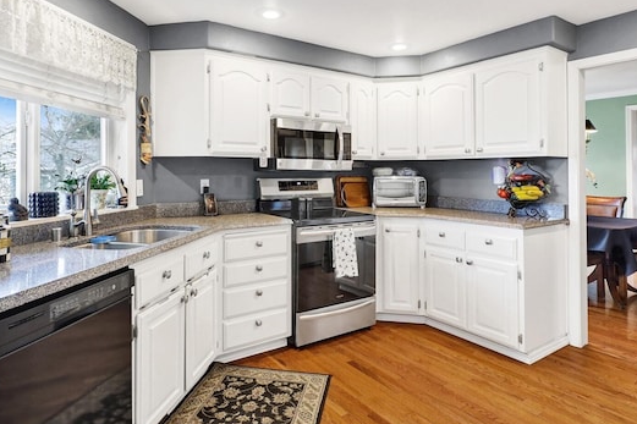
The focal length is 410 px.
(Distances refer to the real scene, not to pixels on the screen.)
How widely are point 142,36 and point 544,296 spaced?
3396 millimetres

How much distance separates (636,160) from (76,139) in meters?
6.44

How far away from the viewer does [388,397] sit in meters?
2.37

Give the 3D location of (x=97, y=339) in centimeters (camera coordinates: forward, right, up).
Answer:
(147, -80, -46)

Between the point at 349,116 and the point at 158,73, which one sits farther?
the point at 349,116

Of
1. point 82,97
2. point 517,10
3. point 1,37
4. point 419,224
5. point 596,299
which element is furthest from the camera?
point 596,299

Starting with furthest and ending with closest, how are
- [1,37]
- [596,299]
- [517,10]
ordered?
[596,299]
[517,10]
[1,37]

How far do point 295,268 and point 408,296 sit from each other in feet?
3.58

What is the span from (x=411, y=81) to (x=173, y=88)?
2100 millimetres

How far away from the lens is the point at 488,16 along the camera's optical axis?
2.88 metres

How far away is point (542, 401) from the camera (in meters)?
2.36

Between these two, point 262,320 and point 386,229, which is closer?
point 262,320

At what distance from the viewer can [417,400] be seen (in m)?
2.36

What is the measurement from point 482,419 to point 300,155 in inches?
85.2

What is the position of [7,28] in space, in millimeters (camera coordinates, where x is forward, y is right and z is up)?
(1796, -1406, 830)

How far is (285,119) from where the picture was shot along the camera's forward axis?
127 inches

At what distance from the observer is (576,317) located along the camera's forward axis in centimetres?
311

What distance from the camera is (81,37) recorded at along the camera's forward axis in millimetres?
2249

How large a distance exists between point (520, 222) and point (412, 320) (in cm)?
126

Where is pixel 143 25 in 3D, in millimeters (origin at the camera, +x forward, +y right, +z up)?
(2882, -1254, 1341)

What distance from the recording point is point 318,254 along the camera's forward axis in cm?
306

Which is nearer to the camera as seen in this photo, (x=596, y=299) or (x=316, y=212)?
(x=316, y=212)

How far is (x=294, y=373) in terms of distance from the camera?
261 cm
